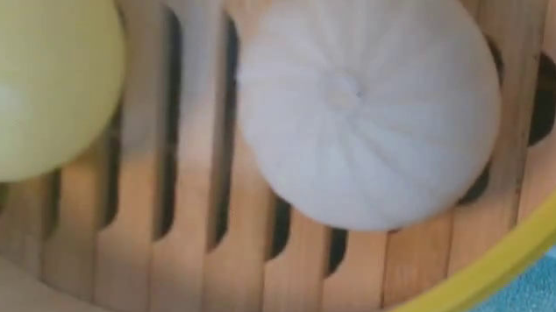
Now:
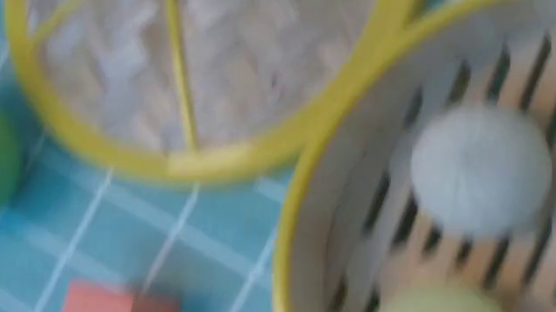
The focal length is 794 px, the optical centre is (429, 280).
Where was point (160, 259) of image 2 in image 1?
out of view
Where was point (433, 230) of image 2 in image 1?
out of view
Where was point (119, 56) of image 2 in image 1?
out of view
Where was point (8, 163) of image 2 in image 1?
out of view
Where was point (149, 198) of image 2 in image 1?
out of view
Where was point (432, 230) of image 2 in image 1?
out of view
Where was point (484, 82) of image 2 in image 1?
out of view
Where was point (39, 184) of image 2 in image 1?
out of view
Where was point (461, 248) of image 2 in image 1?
out of view
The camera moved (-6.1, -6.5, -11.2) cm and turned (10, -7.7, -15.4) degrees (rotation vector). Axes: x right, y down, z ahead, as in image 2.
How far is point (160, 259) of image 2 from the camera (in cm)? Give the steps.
In image 1: out of view, so can't triangulate
Estimated depth ≈ 40.4 cm
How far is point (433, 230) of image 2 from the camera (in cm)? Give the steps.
In image 1: out of view, so can't triangulate
Estimated depth ≈ 32.6 cm
